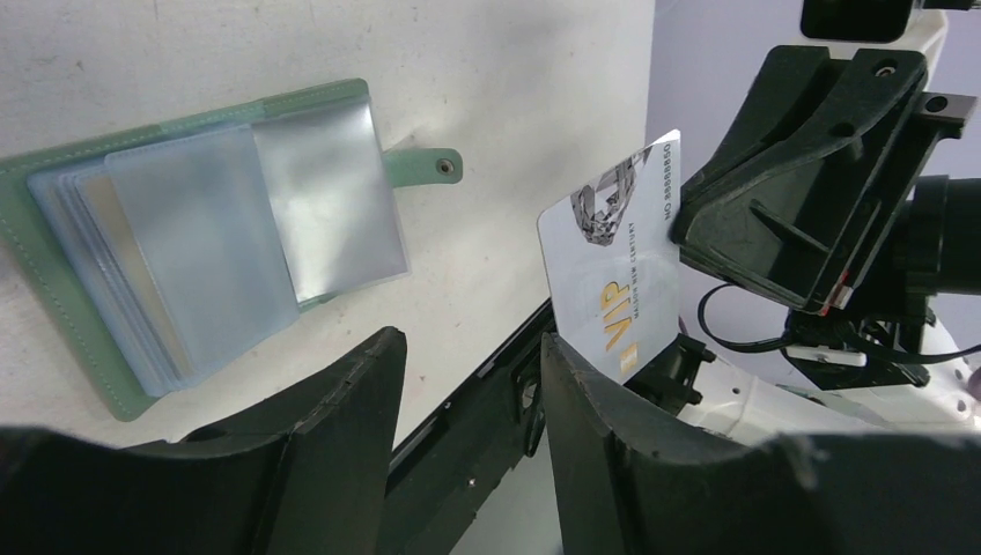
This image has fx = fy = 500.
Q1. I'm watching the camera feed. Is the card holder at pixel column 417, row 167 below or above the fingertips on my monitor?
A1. Above

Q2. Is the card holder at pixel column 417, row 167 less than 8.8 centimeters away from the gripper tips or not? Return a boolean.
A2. False

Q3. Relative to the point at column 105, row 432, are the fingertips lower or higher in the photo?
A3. Higher

